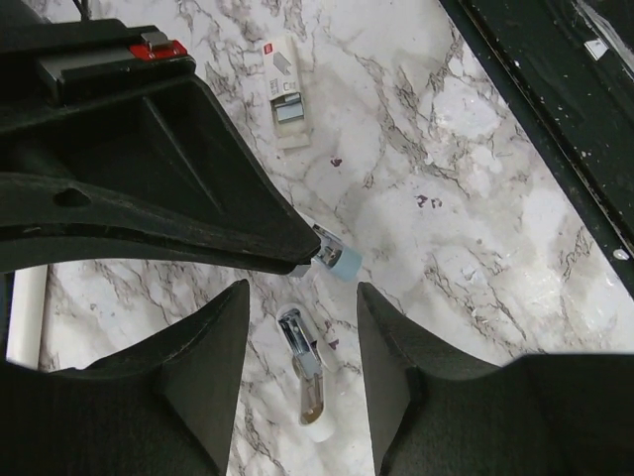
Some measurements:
Quick check: fingertips to the white tube seen at (30, 282), along the approach axis, how far? Use cm. Return JSON.
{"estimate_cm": 13.5}
Which direction and how far sideways to align the fingertips with the white tube seen at (30, 282)? Use cm. Return JSON. Positive means left.
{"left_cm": 28.2}
